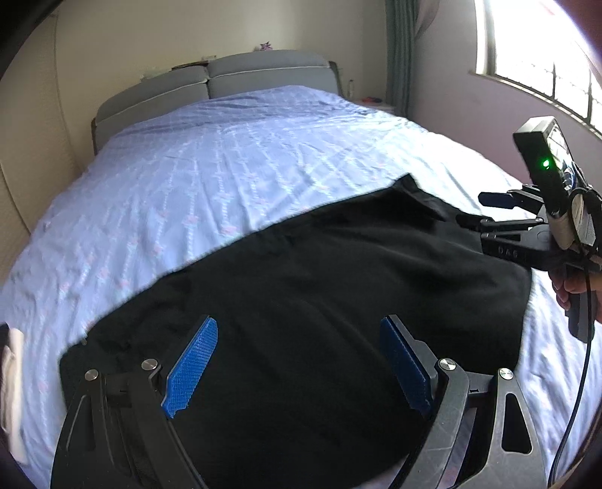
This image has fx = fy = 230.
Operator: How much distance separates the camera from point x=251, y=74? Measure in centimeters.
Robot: About 117.2cm.
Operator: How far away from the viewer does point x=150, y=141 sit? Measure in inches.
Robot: About 30.7in.
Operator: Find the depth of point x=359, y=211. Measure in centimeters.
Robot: About 28.0cm.
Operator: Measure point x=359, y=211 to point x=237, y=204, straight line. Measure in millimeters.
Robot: About 176mm.
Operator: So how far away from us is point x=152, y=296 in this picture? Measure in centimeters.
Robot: About 18.7cm.
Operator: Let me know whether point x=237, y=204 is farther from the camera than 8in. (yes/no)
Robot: Yes.
